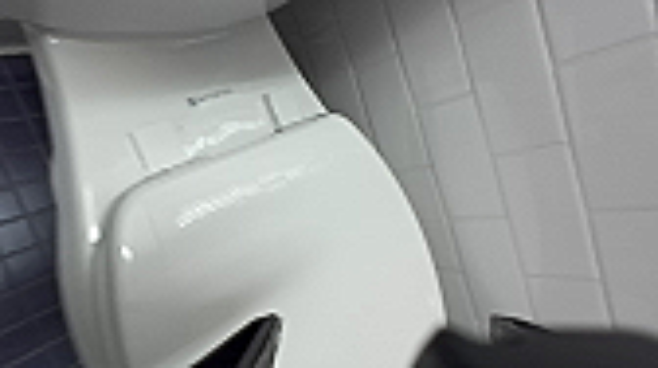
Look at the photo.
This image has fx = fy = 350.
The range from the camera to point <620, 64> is 0.288 m.
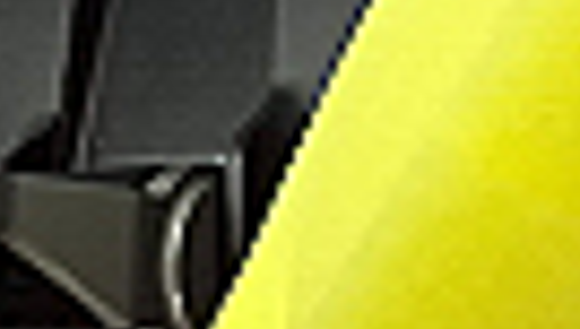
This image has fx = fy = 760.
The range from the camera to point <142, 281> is 0.410 m.
